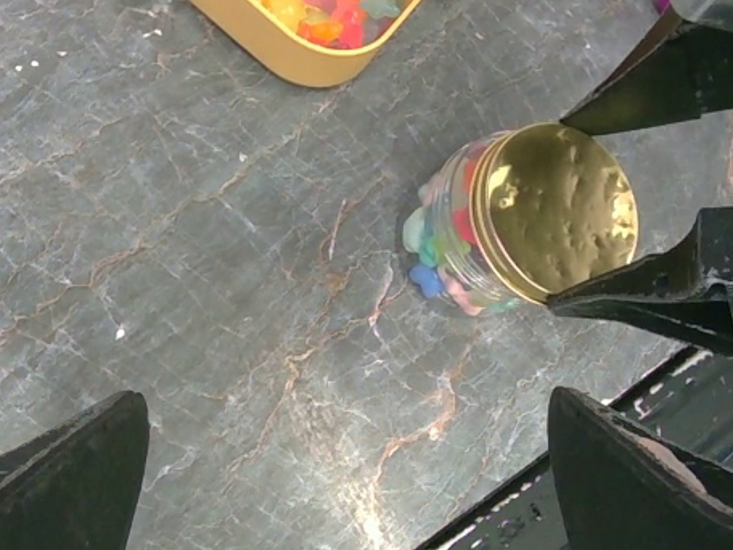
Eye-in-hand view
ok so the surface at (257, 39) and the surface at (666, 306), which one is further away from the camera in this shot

The surface at (257, 39) is the farther one.

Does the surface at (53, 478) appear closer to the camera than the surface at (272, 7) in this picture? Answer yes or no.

Yes.

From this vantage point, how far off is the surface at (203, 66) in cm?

Maybe 35.3cm.

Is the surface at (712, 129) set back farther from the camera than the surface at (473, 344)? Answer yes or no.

Yes.

